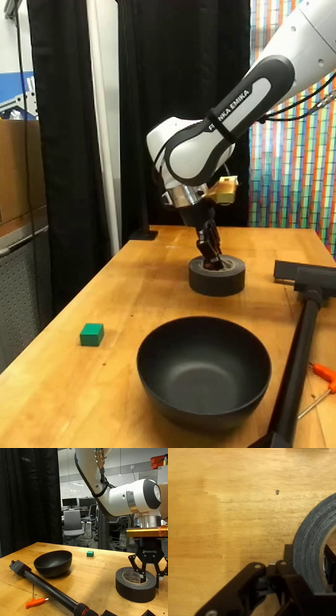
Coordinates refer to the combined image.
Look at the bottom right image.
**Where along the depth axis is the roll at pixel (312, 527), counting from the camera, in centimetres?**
It's about 13.3 centimetres away.

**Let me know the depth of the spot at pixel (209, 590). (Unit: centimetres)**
Close to 21.1 centimetres.

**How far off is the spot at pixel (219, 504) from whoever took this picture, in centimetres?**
The spot at pixel (219, 504) sits about 21.3 centimetres away.

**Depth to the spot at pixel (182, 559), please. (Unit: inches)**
Its depth is about 8.7 inches.

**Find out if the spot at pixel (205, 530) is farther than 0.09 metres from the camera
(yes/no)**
Yes.

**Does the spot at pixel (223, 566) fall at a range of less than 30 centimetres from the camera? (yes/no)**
Yes.

